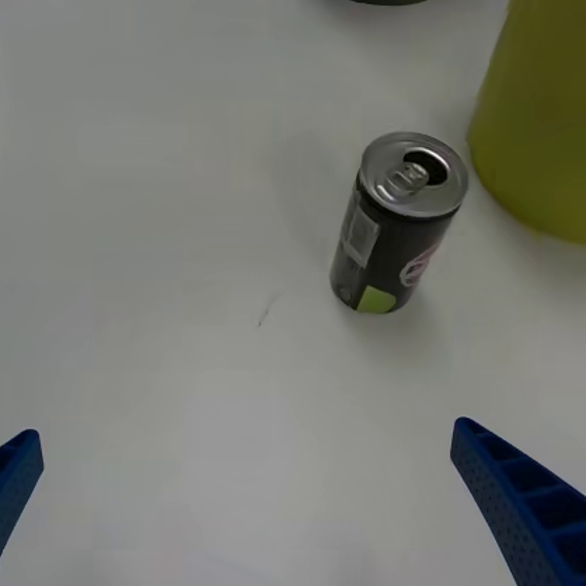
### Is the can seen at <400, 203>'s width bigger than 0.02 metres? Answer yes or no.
yes

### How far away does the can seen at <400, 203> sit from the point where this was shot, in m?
0.252

